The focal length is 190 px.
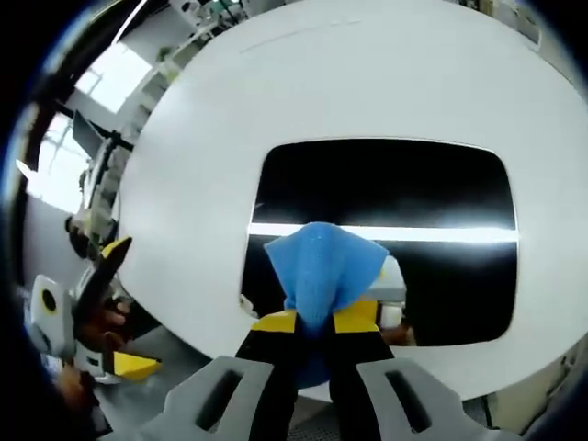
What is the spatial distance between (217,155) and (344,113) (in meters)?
0.16

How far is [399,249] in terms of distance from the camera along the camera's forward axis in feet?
0.39

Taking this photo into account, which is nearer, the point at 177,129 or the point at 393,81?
the point at 393,81

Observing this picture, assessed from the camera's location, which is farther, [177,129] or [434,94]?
[177,129]

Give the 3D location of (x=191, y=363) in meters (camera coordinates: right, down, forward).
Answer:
(-0.131, 0.160, 0.152)

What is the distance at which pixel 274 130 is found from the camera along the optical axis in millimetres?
190

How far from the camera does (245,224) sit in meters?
0.17

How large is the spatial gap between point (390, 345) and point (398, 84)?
0.805 feet

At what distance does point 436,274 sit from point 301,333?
9.5 cm

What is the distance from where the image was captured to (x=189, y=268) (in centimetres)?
18.8

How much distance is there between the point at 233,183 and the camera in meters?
0.19

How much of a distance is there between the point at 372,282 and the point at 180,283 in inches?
8.24

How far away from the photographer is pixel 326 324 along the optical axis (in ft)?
0.30

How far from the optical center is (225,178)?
19.7 centimetres

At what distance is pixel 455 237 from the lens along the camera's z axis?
10.6 cm

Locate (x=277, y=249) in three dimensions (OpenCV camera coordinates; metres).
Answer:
(-0.017, 0.015, 0.119)

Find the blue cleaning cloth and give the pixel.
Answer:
[323, 266]

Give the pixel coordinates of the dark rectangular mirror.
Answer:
(386, 184)

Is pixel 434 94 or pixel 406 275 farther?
pixel 434 94
